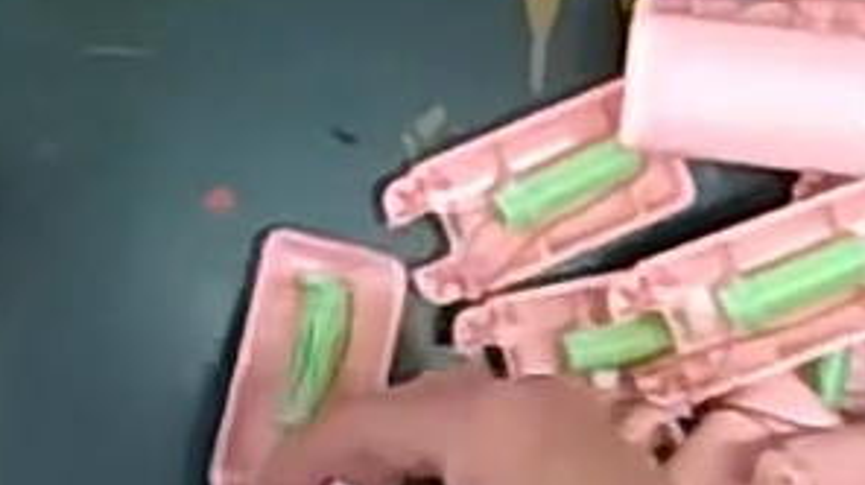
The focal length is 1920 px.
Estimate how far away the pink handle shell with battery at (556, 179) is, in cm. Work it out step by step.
Opposite edges: (414, 284), (689, 167)
Actual size ≈ 9.6 cm
Size in the image = √((689 − 414)² + (284 − 167)²) = 299 px
Distance = focal length × actual size / size in the image = 1920 × 9.6 / 299 = 61.6 cm
